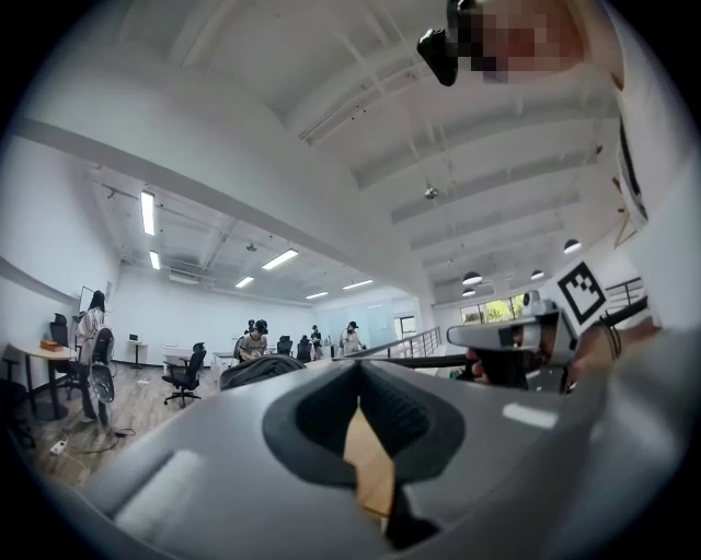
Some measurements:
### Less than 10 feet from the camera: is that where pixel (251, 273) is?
No

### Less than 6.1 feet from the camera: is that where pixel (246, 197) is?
Yes

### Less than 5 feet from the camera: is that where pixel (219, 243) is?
No

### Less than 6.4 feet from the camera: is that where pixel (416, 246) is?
No

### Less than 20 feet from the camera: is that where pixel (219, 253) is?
Yes

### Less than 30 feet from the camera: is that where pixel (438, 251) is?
Yes

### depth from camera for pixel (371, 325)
Maybe 19.0 feet.

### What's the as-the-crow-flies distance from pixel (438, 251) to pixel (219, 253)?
Around 22.6 feet.

